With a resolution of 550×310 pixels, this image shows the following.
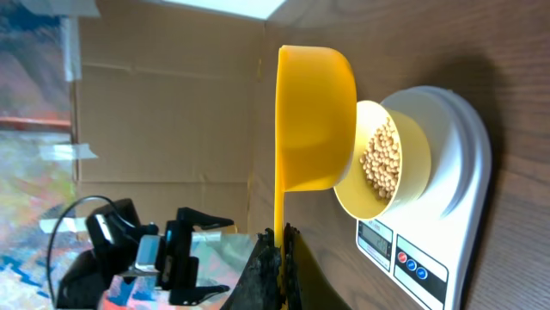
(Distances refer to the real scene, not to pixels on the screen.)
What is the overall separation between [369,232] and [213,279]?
967 mm

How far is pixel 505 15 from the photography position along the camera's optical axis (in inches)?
9.26

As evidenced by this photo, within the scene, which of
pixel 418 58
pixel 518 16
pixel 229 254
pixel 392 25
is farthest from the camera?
pixel 229 254

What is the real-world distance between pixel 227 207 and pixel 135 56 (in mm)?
628

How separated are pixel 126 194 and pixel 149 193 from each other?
77 millimetres

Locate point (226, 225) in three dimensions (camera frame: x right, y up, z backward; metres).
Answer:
(-0.074, -0.115, -0.451)

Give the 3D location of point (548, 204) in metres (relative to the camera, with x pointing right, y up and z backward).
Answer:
(0.202, -0.037, -0.202)

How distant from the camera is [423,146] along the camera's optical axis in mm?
248

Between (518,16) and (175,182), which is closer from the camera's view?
(518,16)

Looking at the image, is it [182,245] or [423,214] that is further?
[182,245]

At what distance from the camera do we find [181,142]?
100.5 centimetres

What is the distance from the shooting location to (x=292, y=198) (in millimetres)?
673

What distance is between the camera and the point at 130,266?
0.448m

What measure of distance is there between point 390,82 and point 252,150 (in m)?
0.757

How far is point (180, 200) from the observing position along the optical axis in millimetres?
1043

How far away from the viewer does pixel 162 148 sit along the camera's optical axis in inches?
39.00

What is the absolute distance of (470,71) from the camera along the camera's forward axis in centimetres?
26.2

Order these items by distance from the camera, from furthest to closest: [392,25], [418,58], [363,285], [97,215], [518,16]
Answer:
[97,215]
[363,285]
[392,25]
[418,58]
[518,16]

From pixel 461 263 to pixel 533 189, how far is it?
84 mm

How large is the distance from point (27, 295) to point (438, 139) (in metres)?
1.334

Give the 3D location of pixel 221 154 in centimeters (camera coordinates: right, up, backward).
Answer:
(-19.3, -0.3, -105.2)

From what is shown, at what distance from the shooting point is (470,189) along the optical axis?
23.3 centimetres

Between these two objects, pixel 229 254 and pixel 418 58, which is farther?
pixel 229 254
